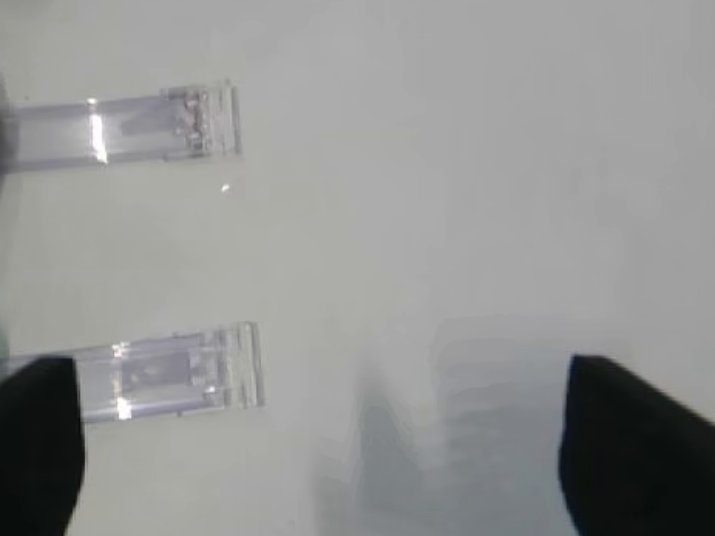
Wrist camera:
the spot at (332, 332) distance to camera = 0.35 meters
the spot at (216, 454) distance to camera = 0.33 meters
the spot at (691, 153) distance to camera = 0.38 meters
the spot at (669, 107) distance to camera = 0.39 meters
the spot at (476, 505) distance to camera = 0.33 meters
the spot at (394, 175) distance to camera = 0.37 meters
